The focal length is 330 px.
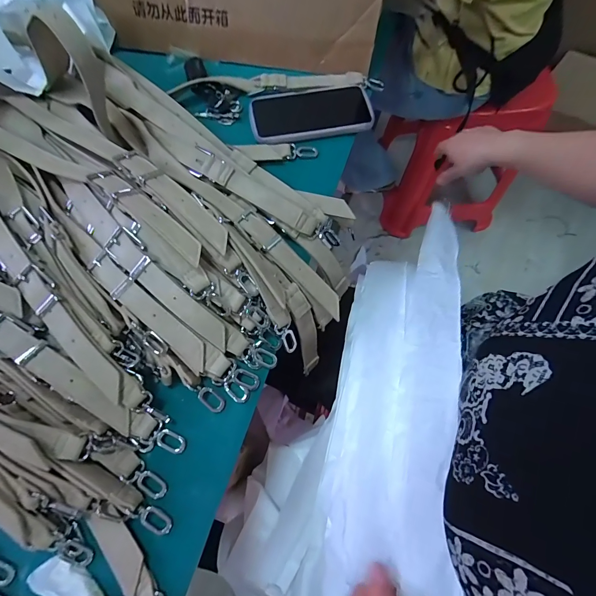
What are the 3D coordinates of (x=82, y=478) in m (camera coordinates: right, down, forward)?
(-0.191, 0.160, 0.296)

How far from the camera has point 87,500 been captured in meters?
0.295

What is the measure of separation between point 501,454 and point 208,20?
0.692 m

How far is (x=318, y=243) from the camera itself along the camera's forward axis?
1.349 ft

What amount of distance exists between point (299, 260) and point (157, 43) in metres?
0.456

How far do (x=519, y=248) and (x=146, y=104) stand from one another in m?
1.351

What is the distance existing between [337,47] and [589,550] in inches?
25.66

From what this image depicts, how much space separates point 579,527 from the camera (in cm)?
29.3

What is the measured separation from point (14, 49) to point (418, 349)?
66.2cm

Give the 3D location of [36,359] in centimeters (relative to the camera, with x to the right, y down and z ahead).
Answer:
(-24.3, 5.7, 31.1)

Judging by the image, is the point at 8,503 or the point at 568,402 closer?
the point at 8,503

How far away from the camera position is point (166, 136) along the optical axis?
1.358 ft

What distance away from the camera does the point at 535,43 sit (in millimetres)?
667

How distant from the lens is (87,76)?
350mm

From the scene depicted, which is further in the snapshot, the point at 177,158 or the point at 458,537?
the point at 177,158

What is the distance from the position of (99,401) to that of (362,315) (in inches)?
12.02

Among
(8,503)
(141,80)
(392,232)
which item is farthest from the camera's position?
(392,232)

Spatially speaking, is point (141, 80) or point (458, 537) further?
point (141, 80)

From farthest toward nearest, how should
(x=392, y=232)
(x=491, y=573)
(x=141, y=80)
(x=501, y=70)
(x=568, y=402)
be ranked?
(x=392, y=232), (x=501, y=70), (x=141, y=80), (x=568, y=402), (x=491, y=573)

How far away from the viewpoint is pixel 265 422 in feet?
2.334

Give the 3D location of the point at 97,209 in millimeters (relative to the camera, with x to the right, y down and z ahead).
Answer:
(-216, -96, 360)

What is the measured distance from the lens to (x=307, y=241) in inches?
15.99

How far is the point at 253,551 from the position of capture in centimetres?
41.9
